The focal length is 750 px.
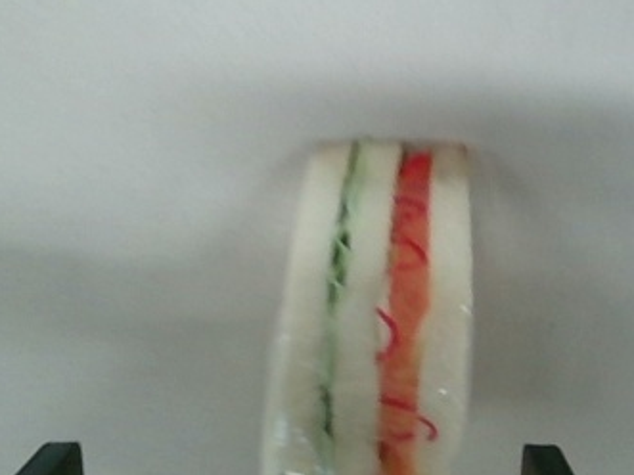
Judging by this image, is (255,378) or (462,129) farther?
(255,378)

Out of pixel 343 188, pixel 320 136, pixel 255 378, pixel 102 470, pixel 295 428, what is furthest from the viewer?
pixel 102 470

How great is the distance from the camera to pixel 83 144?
0.240 m

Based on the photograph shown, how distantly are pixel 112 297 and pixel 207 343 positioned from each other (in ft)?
0.118

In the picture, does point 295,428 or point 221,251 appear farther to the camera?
point 221,251

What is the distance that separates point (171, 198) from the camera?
0.796ft

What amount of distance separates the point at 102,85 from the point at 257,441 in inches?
5.28

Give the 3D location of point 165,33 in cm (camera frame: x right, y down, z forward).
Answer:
(-4.5, -6.2, 22.5)

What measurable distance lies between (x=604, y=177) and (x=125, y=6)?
15.5 centimetres

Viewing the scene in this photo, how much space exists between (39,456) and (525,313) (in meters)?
0.158

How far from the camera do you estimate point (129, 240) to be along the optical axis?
249 mm

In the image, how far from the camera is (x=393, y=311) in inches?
7.21

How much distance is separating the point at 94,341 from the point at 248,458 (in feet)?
0.227

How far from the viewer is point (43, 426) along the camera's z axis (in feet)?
0.913

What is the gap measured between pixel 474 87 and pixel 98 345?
0.508 ft

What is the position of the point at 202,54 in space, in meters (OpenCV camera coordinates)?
(-0.034, -0.055, 0.226)

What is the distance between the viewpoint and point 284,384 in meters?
0.182

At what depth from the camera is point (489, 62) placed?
217mm

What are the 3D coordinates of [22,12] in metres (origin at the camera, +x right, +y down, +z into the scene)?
(-0.089, -0.068, 0.227)

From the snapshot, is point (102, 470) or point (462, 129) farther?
point (102, 470)

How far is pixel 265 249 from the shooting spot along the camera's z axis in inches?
9.66

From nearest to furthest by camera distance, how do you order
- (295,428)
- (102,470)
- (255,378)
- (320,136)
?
(295,428)
(320,136)
(255,378)
(102,470)

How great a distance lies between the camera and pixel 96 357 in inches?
10.47
